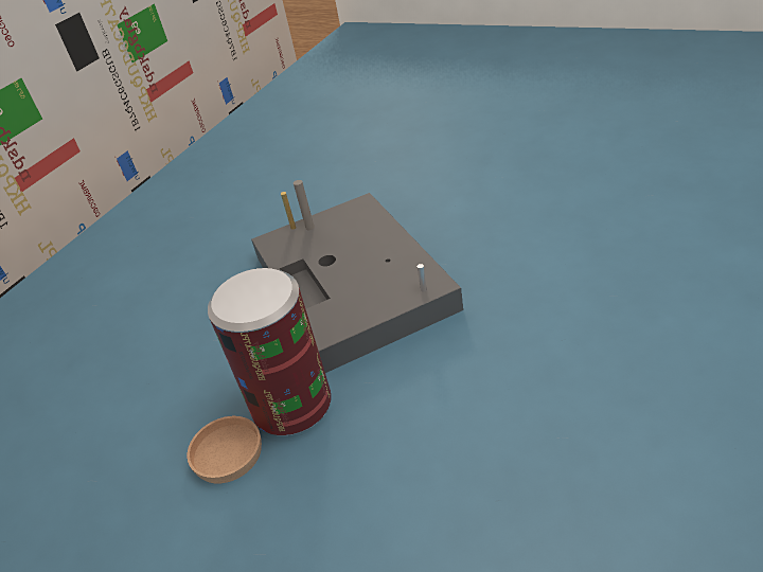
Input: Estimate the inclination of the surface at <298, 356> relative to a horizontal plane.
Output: 90 deg
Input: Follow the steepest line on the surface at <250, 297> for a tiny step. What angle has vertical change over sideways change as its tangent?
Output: 0 deg
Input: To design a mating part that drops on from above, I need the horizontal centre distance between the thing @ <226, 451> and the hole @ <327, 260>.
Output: 20.8 centimeters
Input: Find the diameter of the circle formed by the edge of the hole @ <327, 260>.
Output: 1.7 centimeters
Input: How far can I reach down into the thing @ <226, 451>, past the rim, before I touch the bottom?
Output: 0.8 centimeters
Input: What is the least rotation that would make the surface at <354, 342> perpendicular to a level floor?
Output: 1 deg
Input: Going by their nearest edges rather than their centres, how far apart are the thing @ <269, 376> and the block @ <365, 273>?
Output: 0.8 centimeters
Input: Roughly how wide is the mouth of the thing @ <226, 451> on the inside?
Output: 5.3 centimeters
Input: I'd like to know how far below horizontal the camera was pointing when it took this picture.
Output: 40 deg
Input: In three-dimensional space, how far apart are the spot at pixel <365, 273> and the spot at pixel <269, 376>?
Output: 17.5 centimeters
